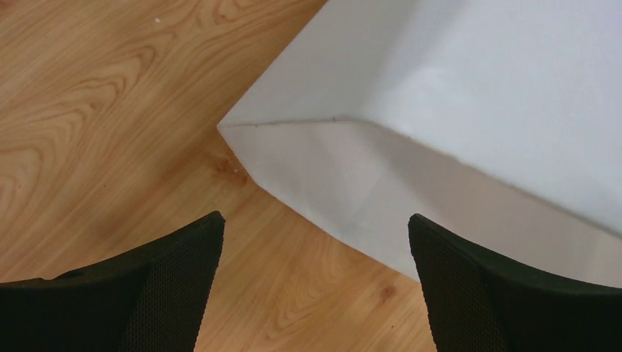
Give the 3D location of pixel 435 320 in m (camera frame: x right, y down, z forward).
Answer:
(0.044, 0.053, 0.117)

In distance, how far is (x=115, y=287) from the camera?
71mm

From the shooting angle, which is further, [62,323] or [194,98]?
[194,98]

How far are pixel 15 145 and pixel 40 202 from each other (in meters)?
0.039

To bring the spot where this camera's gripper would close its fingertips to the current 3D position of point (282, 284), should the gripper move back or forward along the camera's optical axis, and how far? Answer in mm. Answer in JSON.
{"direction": "forward", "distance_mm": 100}

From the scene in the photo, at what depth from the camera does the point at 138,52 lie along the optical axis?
220mm

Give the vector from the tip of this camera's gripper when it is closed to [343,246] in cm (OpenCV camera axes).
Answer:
(2.3, 3.7, 11.4)

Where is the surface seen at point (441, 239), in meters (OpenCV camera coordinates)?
(0.044, 0.021, 0.112)

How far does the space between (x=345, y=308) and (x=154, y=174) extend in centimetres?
18.3

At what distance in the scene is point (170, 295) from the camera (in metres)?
0.097

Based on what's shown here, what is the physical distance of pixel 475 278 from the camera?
0.087 meters

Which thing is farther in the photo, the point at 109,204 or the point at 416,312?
the point at 416,312

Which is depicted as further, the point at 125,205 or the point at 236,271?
the point at 236,271

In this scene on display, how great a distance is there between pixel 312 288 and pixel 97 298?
206 mm

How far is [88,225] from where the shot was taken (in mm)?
212

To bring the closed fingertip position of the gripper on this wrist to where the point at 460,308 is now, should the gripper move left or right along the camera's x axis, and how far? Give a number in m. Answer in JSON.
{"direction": "right", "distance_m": 0.045}

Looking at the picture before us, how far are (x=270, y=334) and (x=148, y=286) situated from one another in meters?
0.187

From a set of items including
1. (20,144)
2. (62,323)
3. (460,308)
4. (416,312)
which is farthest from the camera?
(416,312)

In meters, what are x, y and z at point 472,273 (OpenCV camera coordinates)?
(0.044, 0.027, 0.090)

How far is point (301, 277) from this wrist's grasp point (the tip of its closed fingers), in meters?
0.121

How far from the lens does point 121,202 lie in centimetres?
21.8

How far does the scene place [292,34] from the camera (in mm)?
251

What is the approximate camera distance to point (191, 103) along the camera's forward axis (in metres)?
0.230

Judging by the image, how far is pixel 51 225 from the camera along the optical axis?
0.206m

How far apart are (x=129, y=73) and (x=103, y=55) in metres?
0.020

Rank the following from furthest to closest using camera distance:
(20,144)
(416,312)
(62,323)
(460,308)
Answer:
(416,312), (20,144), (460,308), (62,323)
